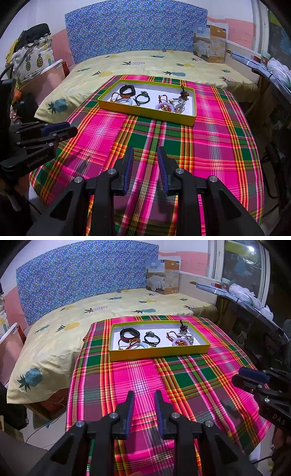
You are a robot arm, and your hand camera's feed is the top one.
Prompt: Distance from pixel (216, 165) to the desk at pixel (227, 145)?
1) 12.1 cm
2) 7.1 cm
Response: 2) 7.1 cm

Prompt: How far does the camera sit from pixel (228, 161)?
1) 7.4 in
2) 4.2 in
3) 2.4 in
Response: 1) 7.4 in

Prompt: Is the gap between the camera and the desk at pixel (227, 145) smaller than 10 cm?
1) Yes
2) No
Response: 2) No

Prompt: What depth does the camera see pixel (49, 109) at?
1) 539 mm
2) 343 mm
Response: 1) 539 mm

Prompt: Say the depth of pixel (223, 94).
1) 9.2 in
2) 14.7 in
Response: 2) 14.7 in

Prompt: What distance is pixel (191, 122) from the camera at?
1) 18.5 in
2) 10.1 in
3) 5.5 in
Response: 2) 10.1 in

